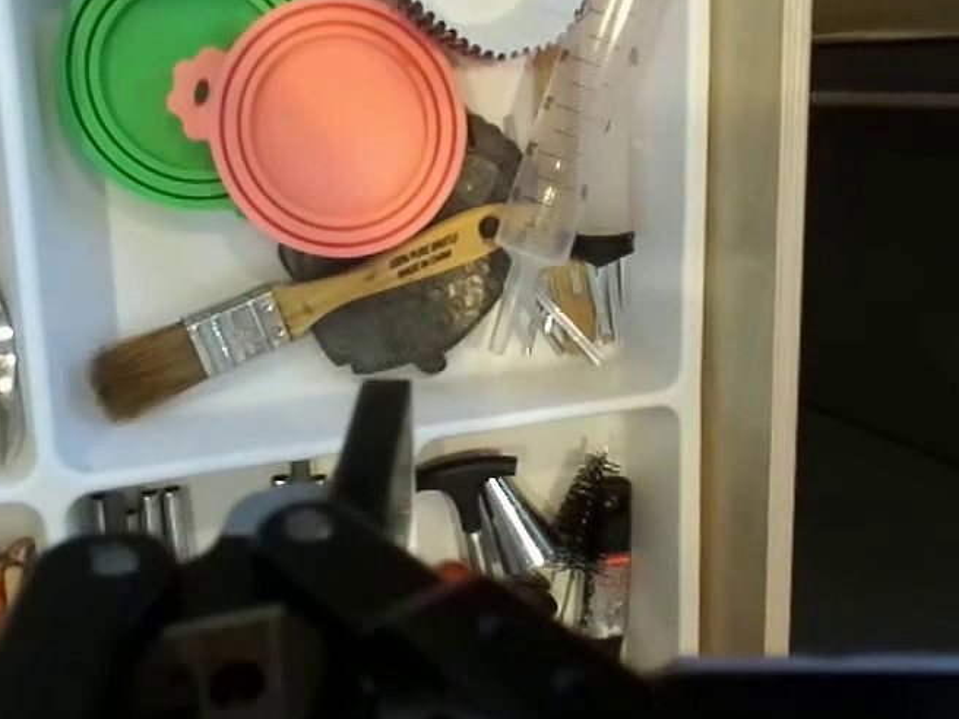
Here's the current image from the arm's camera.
Operator: Can you tell how far the pink lid near (325, 108) is from the camera? A rough figure will do. Tell me briefly.
Robot: 38 centimetres, roughly.
Operator: If I'm looking through this camera, how far away is the brush handle near (462, 240)? A rough figure will do. Tell me briefly.
Robot: Roughly 41 centimetres.
Operator: How wide do my fingers need to spread to hold the pink lid near (325, 108)? A rough figure will do. Tell me briefly.
Robot: Around 9 centimetres, I'd say.
Operator: depth from camera for the wooden-handled brush near (182, 354)
A rough figure will do. Answer in a sentence.
Robot: The depth is 38 centimetres.
